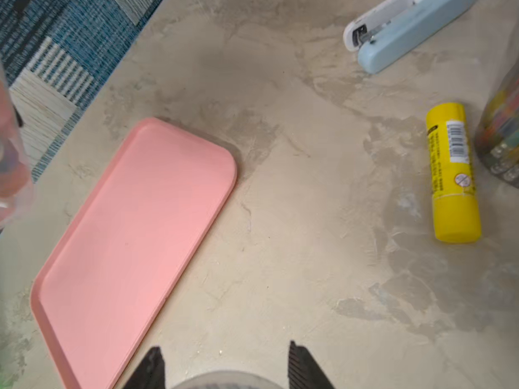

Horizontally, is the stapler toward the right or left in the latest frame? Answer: right
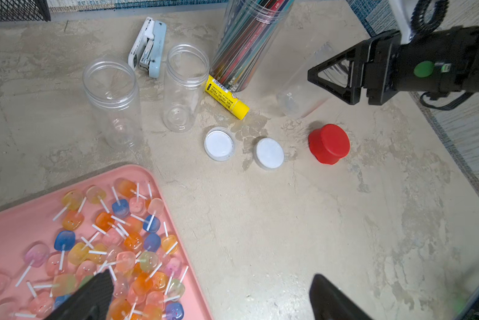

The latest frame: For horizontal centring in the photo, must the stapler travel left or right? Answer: right
